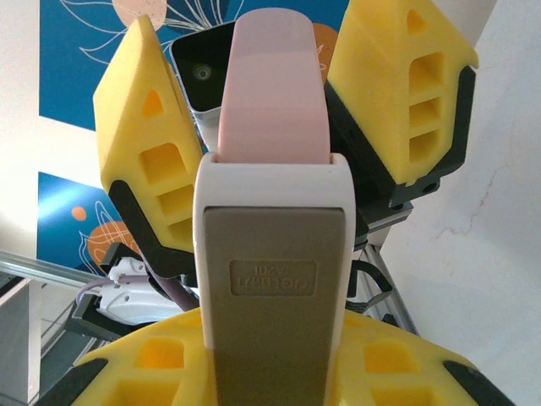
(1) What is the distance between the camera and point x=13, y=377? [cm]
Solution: 256.2
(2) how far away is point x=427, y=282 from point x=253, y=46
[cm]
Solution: 46.9
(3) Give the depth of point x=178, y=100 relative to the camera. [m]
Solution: 0.081
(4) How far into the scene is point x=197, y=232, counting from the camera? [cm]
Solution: 5.7
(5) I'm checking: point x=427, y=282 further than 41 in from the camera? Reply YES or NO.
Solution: NO
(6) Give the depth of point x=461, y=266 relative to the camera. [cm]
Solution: 40.3
